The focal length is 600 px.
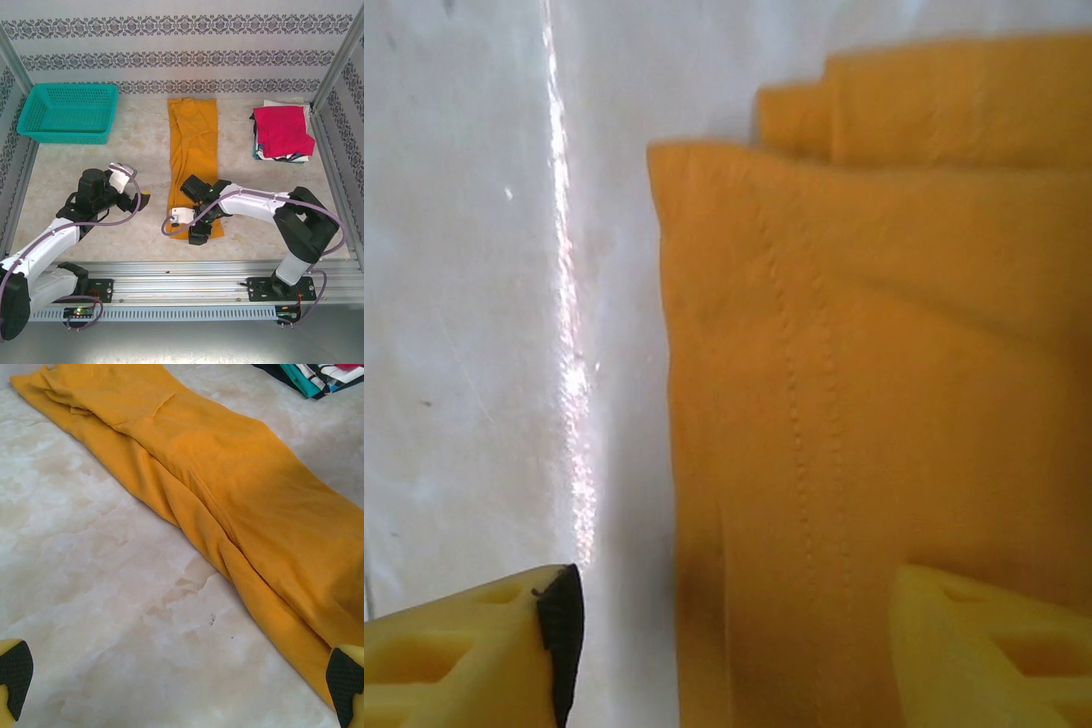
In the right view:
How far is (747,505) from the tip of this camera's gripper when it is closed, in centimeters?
1.5

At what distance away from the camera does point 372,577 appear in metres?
0.123

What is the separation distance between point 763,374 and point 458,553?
7.3cm

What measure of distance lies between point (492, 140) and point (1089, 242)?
0.100 meters

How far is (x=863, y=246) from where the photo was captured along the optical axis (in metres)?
0.092

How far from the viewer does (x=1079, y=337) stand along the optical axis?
89 mm

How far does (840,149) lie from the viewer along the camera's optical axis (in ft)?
0.313

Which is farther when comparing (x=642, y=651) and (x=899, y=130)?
(x=642, y=651)

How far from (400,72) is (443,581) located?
9.8cm

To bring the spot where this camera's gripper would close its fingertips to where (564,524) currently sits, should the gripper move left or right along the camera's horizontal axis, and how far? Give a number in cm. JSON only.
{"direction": "left", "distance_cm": 3.2}

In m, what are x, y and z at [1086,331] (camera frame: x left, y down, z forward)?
(-0.054, -0.005, 0.089)

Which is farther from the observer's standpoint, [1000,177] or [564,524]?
[564,524]

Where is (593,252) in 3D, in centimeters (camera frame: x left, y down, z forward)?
(2.4, -2.0, 10.7)

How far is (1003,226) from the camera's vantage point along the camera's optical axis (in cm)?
8.9

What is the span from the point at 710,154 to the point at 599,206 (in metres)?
0.023

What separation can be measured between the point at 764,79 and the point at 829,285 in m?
0.036

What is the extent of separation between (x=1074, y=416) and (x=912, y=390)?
25 millimetres

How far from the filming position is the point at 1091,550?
92mm

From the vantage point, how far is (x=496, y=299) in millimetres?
111

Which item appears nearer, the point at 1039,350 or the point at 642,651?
the point at 1039,350

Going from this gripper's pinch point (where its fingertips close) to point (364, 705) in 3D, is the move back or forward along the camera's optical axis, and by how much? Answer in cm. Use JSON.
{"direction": "back", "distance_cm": 3.5}

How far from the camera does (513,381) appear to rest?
0.112m

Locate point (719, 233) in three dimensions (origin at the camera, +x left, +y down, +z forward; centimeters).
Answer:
(0.1, -2.1, 9.6)

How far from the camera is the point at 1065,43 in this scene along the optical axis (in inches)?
3.50

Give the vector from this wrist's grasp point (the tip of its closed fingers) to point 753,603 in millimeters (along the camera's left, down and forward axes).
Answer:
(-3, 5, 11)
